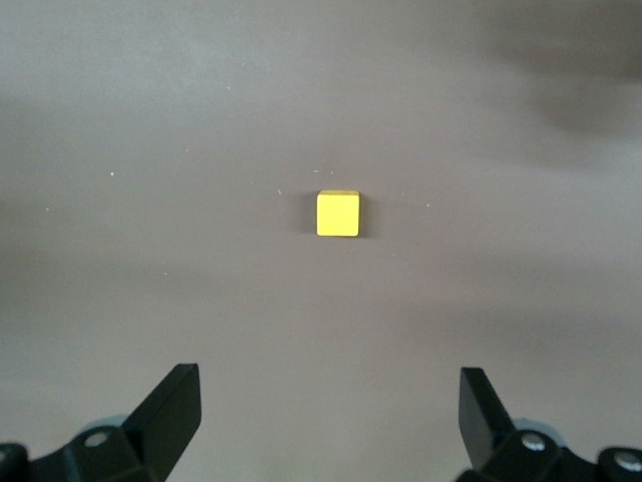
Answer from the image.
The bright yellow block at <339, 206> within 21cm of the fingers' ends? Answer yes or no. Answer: No
